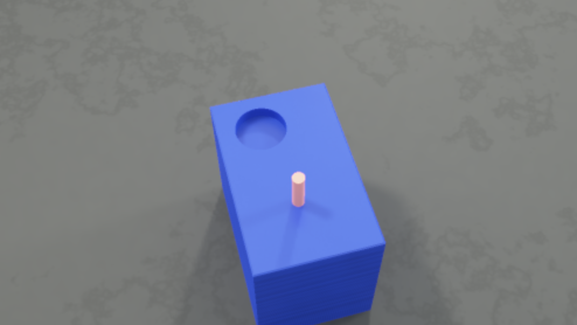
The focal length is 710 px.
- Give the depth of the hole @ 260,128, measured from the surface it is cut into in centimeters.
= 0.5
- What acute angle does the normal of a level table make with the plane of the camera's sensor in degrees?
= 56
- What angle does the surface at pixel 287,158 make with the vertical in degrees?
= 90
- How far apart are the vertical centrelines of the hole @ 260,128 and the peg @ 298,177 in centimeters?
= 3.5
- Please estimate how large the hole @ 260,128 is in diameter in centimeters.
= 2.0
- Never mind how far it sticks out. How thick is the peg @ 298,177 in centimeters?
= 0.4
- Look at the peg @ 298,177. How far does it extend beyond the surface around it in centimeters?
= 1.6
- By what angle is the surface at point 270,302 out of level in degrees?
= 90
